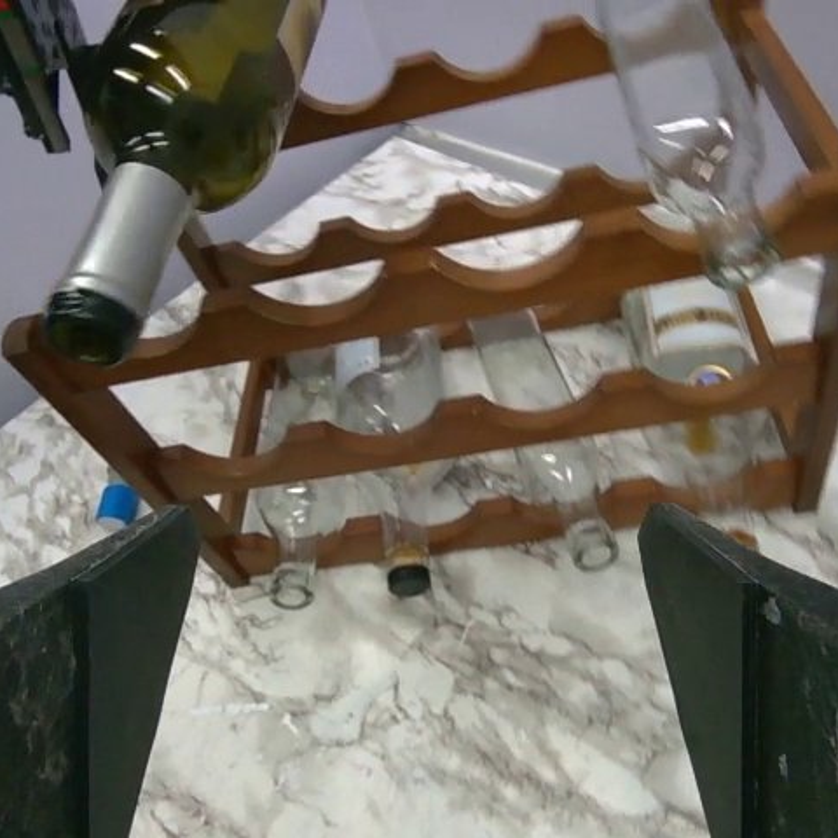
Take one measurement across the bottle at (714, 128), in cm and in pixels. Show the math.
Physical size: about 5.6 cm
Endpoints: (640, 152), (755, 116)
Size in pixels = sqrt((755 - 640)^2 + (152 - 116)^2) = 121 px
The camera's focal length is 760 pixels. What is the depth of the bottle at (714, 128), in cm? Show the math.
Distance from the camera = focal length * physical size / size in pixels = 760 * 5.6 / 121 = 35.2 cm
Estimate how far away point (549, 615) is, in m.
0.51
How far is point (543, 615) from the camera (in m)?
0.51
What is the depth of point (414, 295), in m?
0.37
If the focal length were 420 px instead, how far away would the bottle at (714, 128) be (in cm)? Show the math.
Distance from the camera = focal length * physical size / size in pixels = 420 * 5.6 / 121 = 19.4 cm
